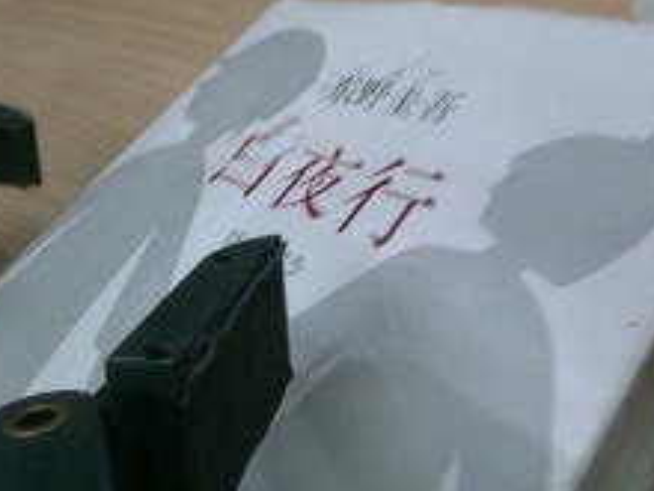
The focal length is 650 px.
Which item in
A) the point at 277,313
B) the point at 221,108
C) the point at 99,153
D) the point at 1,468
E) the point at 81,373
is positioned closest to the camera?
the point at 1,468

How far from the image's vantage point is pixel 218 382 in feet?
0.23

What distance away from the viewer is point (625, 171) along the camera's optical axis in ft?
0.33

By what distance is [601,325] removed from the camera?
8.6 cm

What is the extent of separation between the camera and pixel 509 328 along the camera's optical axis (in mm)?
93

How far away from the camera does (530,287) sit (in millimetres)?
95

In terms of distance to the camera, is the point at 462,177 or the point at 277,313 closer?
the point at 277,313

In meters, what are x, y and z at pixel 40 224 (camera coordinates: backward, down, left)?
(-0.259, -0.008, 0.104)

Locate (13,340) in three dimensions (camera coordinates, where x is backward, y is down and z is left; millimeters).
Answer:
(-148, 20, 64)

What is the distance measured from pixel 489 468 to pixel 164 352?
0.04 m

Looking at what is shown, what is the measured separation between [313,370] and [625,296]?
0.163 ft

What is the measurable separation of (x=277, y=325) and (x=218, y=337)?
1.7 cm

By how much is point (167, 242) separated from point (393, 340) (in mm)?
64

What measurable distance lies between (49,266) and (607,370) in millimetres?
127

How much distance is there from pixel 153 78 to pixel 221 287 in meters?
0.24

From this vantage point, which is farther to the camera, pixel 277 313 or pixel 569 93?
pixel 569 93

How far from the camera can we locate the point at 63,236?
0.542ft

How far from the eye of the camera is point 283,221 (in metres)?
0.13

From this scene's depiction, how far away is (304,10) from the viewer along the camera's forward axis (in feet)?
0.60

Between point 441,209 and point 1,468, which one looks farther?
point 441,209

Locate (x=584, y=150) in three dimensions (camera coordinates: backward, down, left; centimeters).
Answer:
(-10.6, -1.6, -4.4)

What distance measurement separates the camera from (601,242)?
0.09 meters

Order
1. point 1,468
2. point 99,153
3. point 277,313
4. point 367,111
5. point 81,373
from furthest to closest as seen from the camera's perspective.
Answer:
point 99,153 > point 367,111 > point 81,373 > point 277,313 > point 1,468
